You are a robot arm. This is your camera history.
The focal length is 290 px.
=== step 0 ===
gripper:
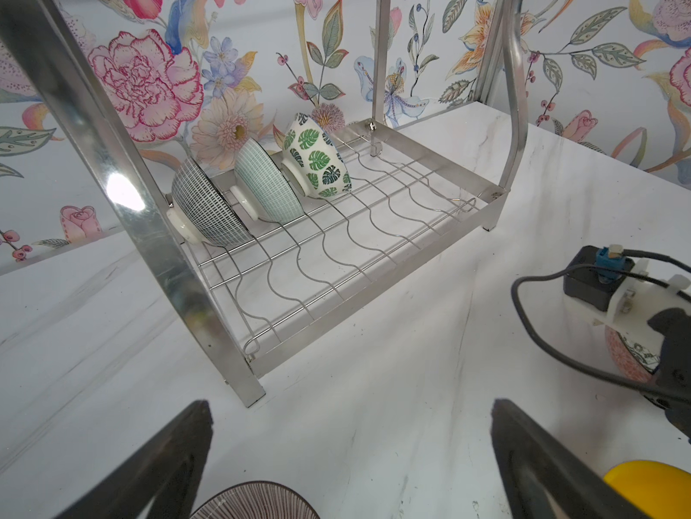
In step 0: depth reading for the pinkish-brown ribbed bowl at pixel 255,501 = 20.2 cm.
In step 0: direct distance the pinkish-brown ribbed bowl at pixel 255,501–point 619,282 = 29.0 cm.
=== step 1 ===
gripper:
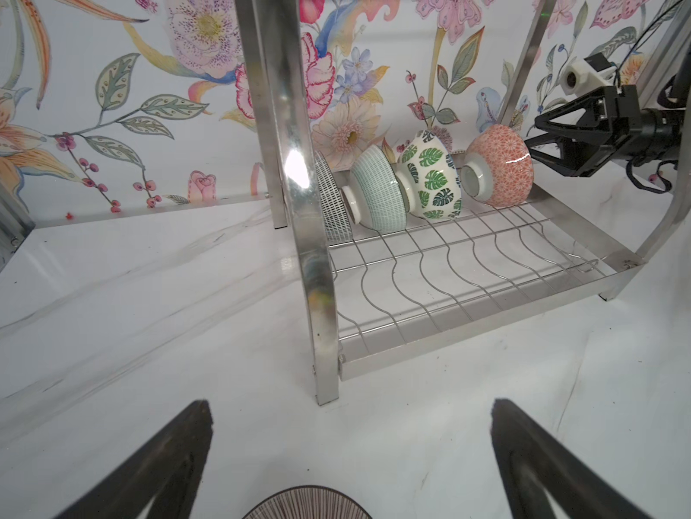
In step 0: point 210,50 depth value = 43.8 cm.
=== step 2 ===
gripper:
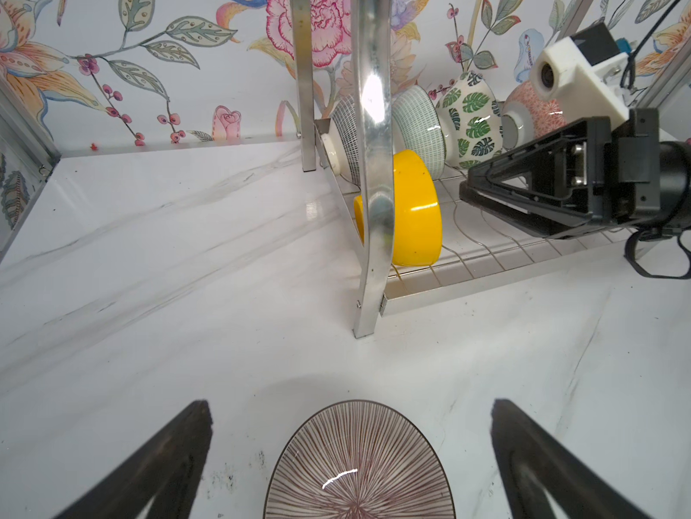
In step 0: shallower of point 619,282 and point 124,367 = Point 619,282.
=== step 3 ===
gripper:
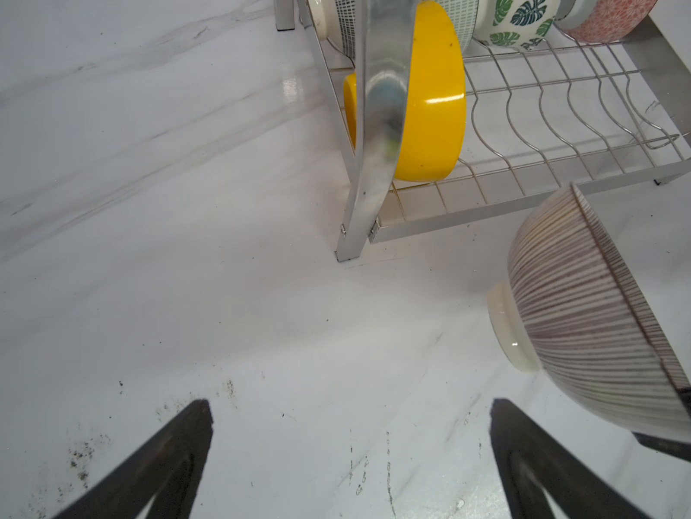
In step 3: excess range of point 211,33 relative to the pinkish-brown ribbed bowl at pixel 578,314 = 20.1 cm.
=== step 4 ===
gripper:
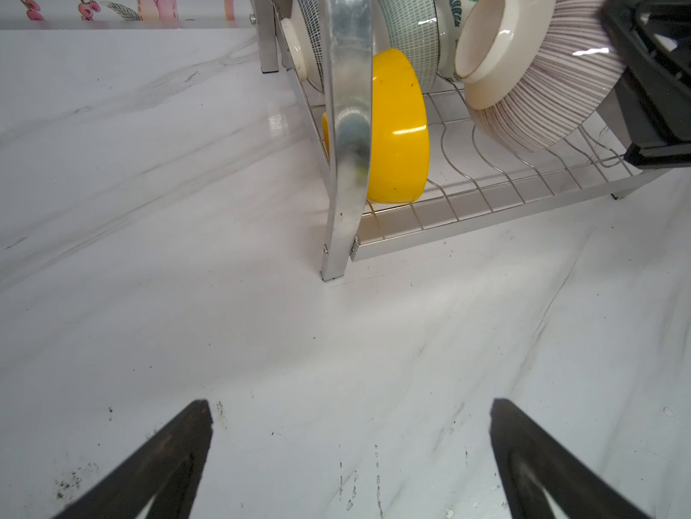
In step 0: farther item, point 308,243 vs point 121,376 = Point 308,243.
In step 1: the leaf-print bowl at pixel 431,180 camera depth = 35.4 cm.
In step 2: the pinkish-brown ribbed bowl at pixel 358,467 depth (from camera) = 22.6 cm.
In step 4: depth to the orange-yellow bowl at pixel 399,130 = 18.9 cm.
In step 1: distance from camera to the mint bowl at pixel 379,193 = 34.0 cm.
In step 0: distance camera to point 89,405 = 29.6 cm.
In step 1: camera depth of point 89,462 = 25.0 cm.
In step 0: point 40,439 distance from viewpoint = 27.9 cm.
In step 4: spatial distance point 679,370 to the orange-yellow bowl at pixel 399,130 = 36.1 cm.
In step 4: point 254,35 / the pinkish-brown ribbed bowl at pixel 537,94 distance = 36.7 cm.
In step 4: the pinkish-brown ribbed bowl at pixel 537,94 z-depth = 16.4 cm.
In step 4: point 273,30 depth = 31.7 cm.
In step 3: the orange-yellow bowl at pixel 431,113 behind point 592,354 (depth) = 6.1 cm.
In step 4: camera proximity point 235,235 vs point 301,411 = Point 301,411.
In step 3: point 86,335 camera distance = 22.1 cm.
